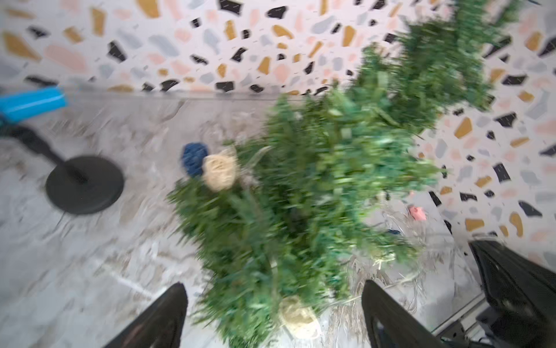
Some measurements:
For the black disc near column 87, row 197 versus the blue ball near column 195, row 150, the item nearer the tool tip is the blue ball.
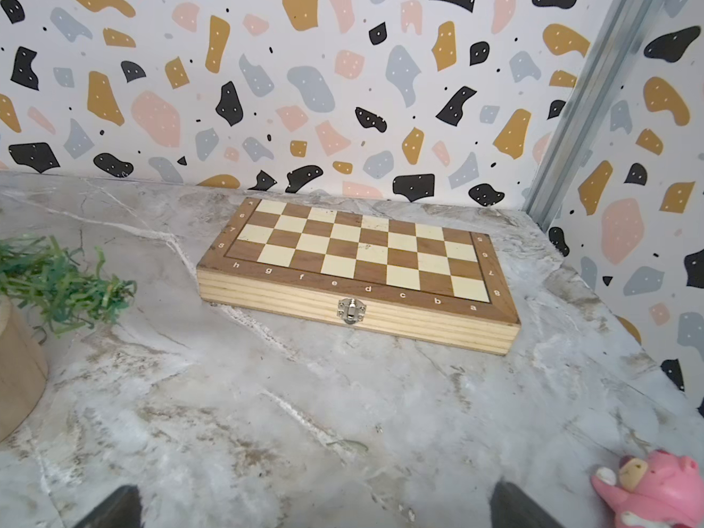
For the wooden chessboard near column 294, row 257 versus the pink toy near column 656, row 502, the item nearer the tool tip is the pink toy.
